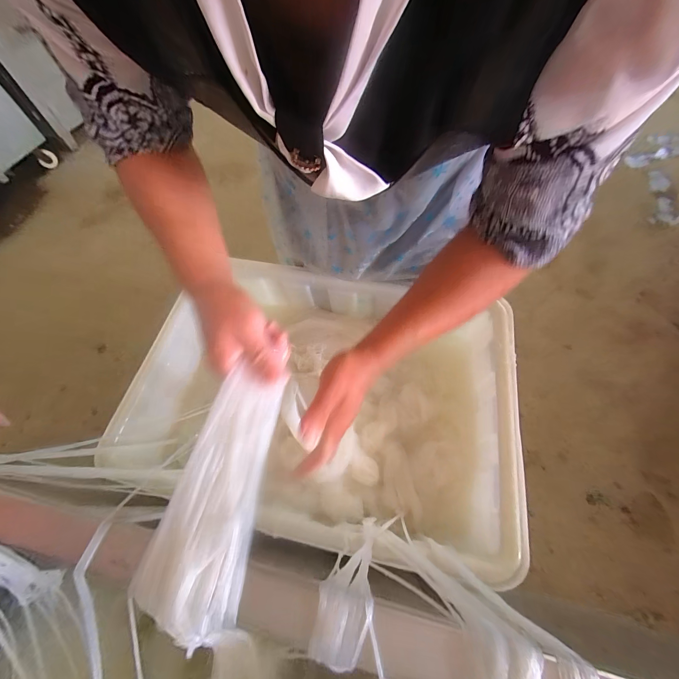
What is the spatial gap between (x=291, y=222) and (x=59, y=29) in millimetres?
373

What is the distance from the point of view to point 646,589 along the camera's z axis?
69.6 cm

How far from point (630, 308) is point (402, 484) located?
4.368ft

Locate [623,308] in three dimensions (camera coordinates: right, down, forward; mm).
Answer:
(1188, -129, 1240)

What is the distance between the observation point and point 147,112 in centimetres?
26.4

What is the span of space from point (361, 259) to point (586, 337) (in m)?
1.16

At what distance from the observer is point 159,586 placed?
0.657 ft

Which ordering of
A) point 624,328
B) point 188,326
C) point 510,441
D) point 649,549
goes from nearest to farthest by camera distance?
point 510,441, point 188,326, point 649,549, point 624,328

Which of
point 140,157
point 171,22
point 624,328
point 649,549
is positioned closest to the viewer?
point 171,22

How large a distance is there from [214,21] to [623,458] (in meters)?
1.39

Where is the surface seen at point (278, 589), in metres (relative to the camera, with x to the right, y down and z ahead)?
(-0.043, 0.176, 0.208)

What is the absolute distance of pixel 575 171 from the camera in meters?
0.21

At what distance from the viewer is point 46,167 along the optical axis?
1962mm

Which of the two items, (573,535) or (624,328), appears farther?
(624,328)

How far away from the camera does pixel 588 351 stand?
1.17m

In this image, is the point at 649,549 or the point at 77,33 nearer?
the point at 77,33

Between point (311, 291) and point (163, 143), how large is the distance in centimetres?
44.1

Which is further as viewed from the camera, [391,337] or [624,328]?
[624,328]

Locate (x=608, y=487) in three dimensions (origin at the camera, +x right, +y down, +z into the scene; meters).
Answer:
(0.775, 0.428, 0.856)

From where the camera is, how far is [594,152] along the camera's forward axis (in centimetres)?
20.0

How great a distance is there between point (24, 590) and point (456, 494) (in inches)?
24.42

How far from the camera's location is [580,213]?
0.25 meters

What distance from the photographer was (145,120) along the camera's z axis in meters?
0.27
